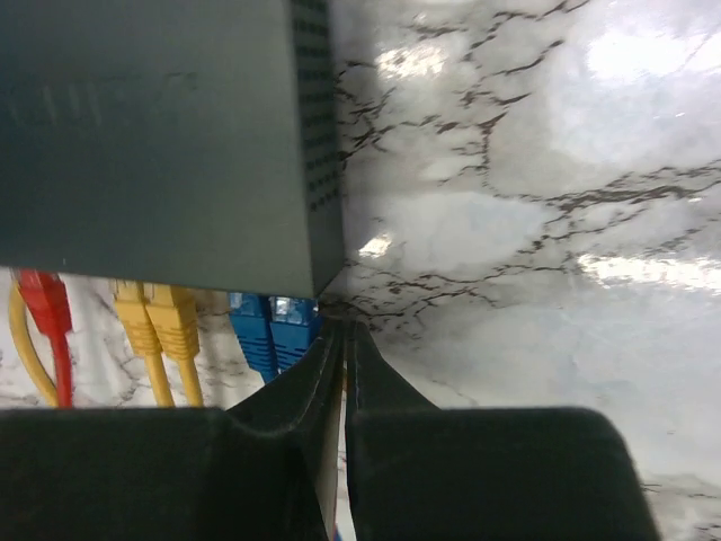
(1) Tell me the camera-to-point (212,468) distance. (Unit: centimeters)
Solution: 3.2
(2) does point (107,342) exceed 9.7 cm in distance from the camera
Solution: Yes.
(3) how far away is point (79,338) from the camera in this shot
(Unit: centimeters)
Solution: 20.2
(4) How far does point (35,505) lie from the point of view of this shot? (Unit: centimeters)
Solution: 3.0
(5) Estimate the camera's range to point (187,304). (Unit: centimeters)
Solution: 15.4
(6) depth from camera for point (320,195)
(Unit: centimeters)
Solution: 11.5
